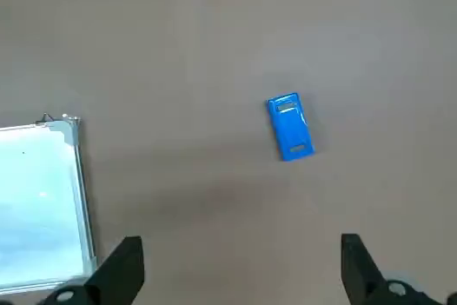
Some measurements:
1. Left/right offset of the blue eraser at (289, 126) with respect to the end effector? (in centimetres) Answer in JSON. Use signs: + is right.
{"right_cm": 5.0}
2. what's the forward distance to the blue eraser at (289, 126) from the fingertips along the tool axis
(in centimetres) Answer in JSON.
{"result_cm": 40.5}
